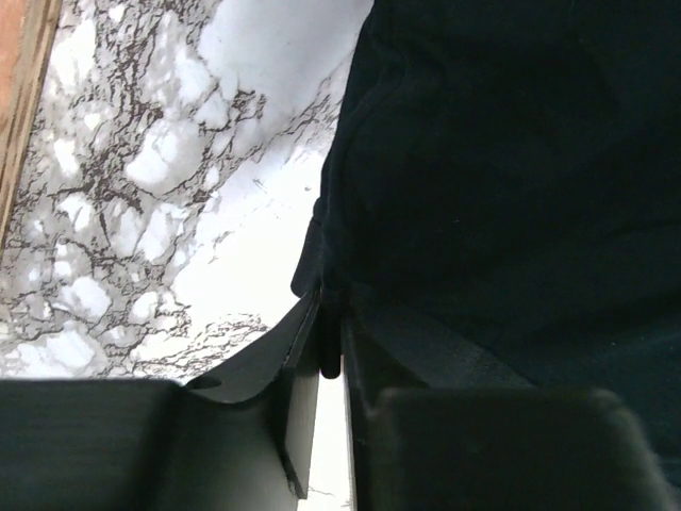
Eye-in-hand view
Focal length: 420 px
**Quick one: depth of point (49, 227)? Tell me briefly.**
Point (49, 227) has a depth from the camera of 192 millimeters.

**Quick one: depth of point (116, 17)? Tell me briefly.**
Point (116, 17) has a depth from the camera of 142 millimeters.

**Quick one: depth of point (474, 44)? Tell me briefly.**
Point (474, 44) has a depth from the camera of 107 millimeters.

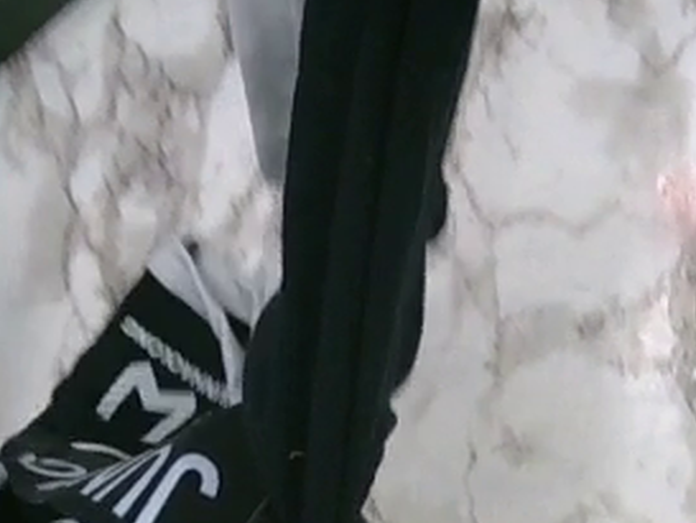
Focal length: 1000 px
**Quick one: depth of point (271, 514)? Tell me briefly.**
Point (271, 514) has a depth from the camera of 127 millimeters.

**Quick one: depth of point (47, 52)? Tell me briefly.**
Point (47, 52) has a depth from the camera of 448 millimeters.

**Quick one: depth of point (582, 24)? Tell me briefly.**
Point (582, 24) has a depth from the camera of 453 millimeters.

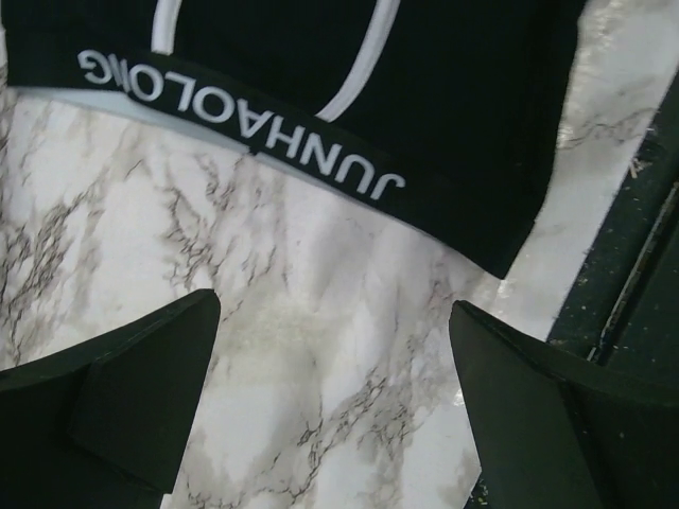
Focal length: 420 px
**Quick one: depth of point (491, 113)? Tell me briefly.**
Point (491, 113) has a depth from the camera of 203 millimeters.

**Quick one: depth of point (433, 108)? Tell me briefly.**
Point (433, 108) has a depth from the camera of 208 millimeters.

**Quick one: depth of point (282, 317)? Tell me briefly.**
Point (282, 317) has a depth from the camera of 244 millimeters.

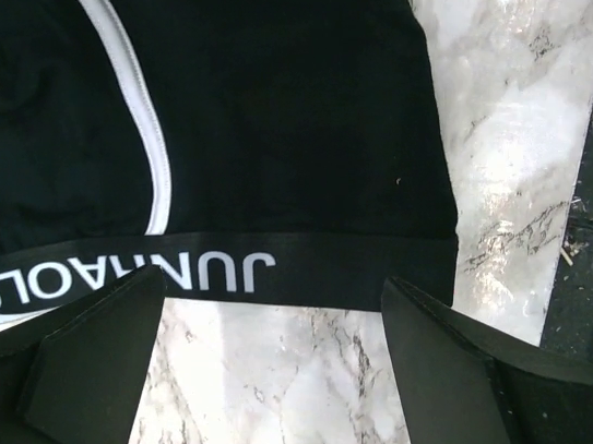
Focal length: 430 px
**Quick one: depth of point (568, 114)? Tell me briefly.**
Point (568, 114) has a depth from the camera of 147 millimeters.

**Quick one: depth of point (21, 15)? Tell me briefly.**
Point (21, 15) has a depth from the camera of 169 millimeters.

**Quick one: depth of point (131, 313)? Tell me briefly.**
Point (131, 313) has a depth from the camera of 118 millimeters.

